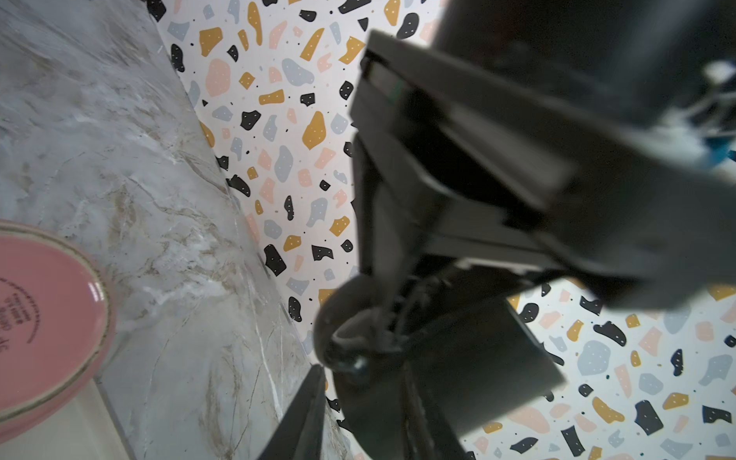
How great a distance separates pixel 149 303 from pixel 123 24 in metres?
0.407

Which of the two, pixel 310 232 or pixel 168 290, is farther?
pixel 310 232

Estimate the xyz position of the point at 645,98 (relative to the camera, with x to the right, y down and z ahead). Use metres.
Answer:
(0.049, -0.022, 0.047)

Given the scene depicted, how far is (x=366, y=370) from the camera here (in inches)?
4.98

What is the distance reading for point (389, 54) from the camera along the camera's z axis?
0.079m

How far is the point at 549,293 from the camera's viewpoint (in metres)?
0.463

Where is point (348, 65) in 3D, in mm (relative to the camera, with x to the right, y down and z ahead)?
(-35, -266, 450)

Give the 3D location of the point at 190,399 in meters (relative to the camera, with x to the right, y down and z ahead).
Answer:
(-0.186, 0.166, 0.275)

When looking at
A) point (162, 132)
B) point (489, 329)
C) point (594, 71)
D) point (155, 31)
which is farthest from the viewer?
point (155, 31)

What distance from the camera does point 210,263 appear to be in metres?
0.368

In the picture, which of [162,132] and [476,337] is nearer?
[476,337]

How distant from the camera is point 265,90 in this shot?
1.557ft

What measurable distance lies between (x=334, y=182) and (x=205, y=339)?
0.972 feet

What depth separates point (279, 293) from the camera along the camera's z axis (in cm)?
52.3

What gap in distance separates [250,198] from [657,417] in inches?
31.79

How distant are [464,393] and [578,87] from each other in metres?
0.114

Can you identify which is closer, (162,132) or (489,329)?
(489,329)

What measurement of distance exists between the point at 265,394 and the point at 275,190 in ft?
1.035

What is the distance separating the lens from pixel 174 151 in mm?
387

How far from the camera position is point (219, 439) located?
0.939ft

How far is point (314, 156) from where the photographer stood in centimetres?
48.0

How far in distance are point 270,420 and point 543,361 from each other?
14.80 inches

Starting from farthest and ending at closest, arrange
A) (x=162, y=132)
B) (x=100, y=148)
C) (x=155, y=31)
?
1. (x=155, y=31)
2. (x=162, y=132)
3. (x=100, y=148)
